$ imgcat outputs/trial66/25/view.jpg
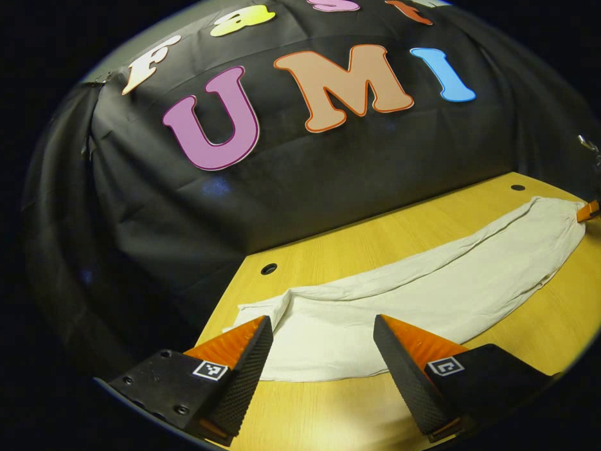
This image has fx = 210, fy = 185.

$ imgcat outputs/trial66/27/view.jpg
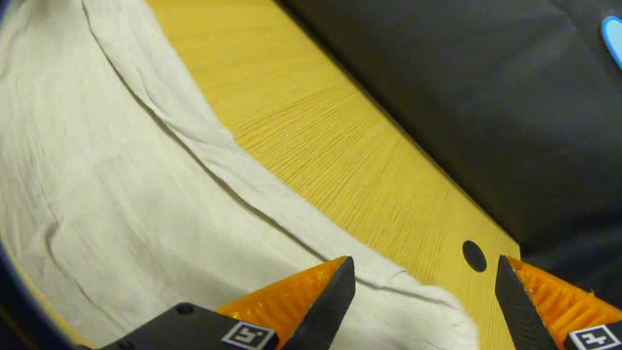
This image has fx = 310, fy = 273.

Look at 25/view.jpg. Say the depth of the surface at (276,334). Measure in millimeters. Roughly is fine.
301 mm
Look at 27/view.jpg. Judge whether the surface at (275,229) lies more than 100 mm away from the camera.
yes
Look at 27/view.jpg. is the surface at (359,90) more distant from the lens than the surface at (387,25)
yes
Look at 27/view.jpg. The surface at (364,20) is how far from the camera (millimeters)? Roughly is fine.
387 mm
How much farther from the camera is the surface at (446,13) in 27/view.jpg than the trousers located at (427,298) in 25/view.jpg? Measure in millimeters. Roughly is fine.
75 mm
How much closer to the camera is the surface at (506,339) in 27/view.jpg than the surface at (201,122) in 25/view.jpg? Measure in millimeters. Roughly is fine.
178 mm
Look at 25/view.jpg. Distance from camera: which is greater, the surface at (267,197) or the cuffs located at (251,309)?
the surface at (267,197)
